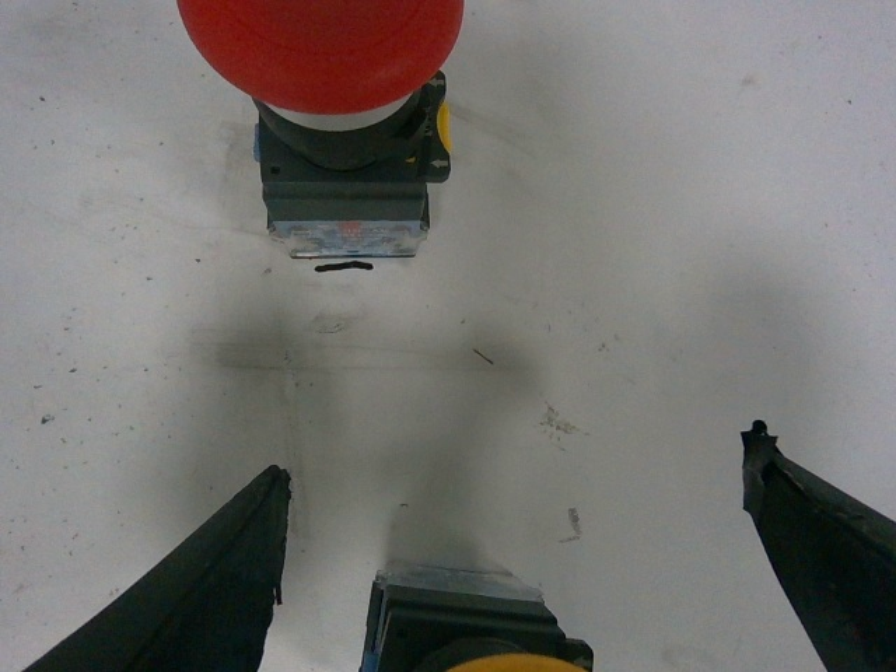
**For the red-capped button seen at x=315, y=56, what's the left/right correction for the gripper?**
2.5 cm left

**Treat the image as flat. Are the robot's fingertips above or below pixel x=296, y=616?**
above

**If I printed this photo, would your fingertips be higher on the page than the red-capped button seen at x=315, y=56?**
no

